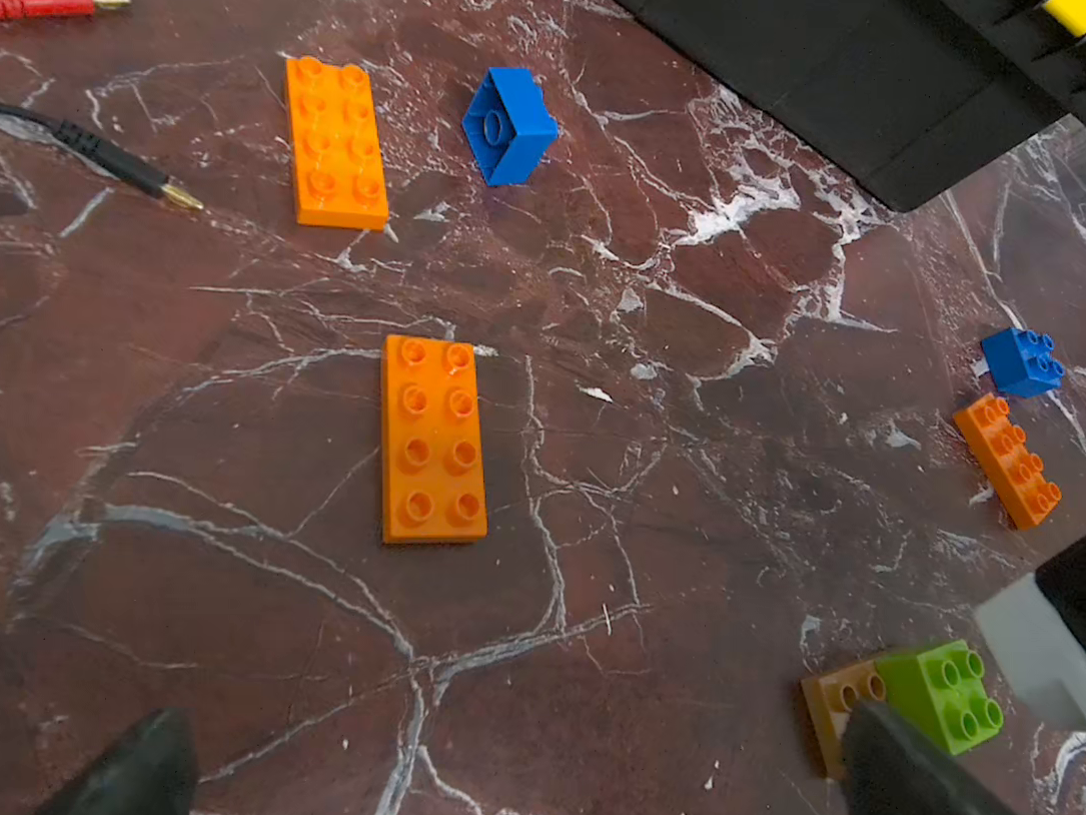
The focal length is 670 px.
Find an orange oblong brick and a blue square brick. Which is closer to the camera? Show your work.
Orange oblong brick: pixel (988, 428), depth ≈ 36.4 cm
Blue square brick: pixel (507, 119), depth ≈ 27.1 cm
Depths: 27.1 < 36.4
Closer to the camera: blue square brick
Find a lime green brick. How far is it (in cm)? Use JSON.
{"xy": [934, 683], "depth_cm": 24.7}
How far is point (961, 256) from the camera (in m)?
0.45
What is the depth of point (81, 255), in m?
0.20
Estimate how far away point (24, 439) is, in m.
0.18
